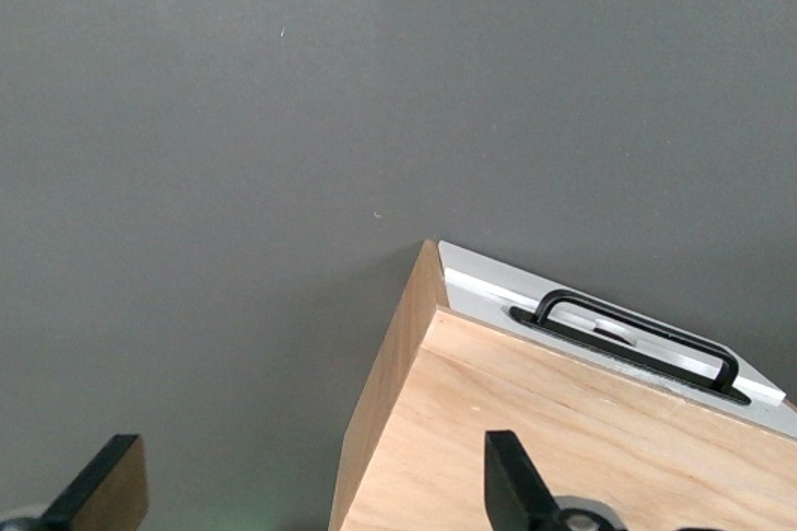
Q: Quick question: if the gripper goes left, does it move away from the light wooden box at (x=674, y=462)? (Y/N)
A: Y
Q: With a reach of 80 cm from the fingertips, would the gripper be able to touch the black handle at (x=728, y=372) without moving the arm? (Y/N)
A: Y
Q: Where is the light wooden box at (x=674, y=462) vertically in the frame compared to the black handle at (x=728, y=372), up or down?
A: down
